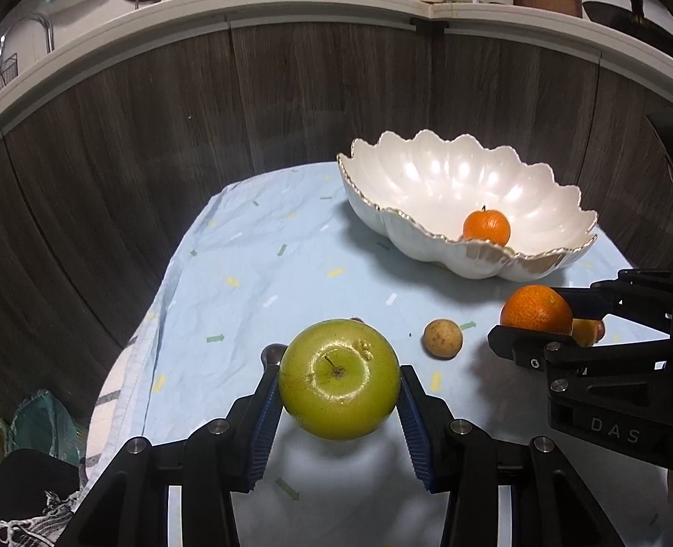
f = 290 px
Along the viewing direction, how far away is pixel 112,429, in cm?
13.9
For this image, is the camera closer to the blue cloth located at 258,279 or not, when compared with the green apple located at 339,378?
No.
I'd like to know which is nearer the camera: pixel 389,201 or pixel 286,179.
pixel 389,201
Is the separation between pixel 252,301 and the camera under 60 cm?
Yes.
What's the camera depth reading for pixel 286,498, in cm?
12.1
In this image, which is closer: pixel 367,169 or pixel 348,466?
pixel 348,466
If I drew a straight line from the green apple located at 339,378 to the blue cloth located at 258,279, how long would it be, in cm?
17.7
